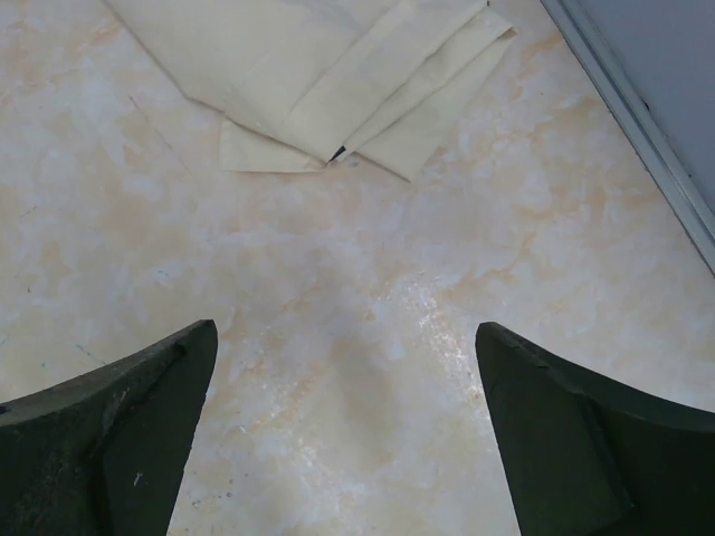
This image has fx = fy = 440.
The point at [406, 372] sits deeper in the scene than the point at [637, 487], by 20.7 cm.
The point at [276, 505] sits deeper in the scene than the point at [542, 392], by 16.4 cm.
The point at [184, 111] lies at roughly 28.3 cm from the camera.
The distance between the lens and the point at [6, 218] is 27.3 cm.
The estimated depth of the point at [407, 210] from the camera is 28.2 cm.
